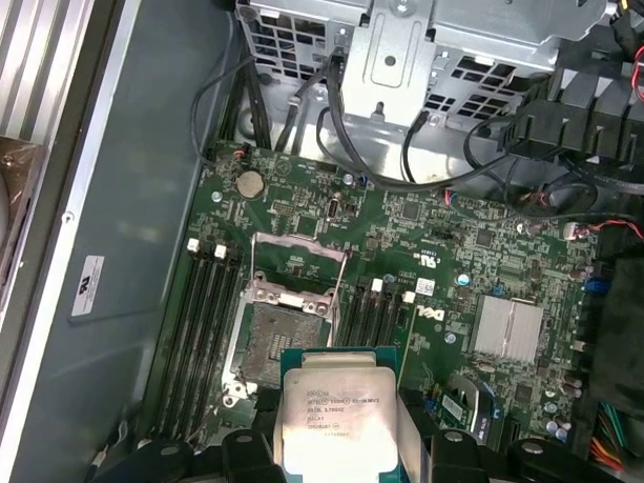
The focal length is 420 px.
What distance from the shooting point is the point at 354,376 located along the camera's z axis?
158 millimetres

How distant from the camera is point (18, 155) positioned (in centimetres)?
33.2

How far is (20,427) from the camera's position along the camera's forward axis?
6.31 inches

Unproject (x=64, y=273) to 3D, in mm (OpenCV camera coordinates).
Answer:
(-104, 13, 166)

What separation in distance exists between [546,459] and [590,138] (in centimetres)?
21.0

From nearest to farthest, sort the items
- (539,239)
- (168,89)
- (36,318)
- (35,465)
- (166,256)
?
(36,318)
(35,465)
(168,89)
(166,256)
(539,239)

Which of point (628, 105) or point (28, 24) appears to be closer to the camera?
point (628, 105)

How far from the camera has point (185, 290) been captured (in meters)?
0.31

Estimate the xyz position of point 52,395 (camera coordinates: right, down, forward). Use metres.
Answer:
(-0.128, 0.073, 0.193)

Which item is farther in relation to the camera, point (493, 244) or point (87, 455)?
point (493, 244)

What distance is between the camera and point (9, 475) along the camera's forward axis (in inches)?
6.28

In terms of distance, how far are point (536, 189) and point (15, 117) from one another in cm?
42.8

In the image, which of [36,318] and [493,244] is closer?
[36,318]

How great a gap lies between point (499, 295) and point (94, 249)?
26.9cm

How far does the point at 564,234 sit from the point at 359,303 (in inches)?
6.45

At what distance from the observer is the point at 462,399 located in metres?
0.26

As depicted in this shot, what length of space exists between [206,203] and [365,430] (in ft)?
0.71

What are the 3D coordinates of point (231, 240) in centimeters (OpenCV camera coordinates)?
(-6.8, -0.1, 31.5)

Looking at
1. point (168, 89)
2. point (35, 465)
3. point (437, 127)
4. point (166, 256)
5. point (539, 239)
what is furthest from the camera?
point (437, 127)

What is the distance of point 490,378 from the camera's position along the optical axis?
30.6 cm

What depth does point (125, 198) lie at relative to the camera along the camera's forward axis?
21.3 cm

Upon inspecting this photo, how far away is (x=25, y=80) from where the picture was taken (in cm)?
35.0

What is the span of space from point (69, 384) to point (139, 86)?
0.498 ft
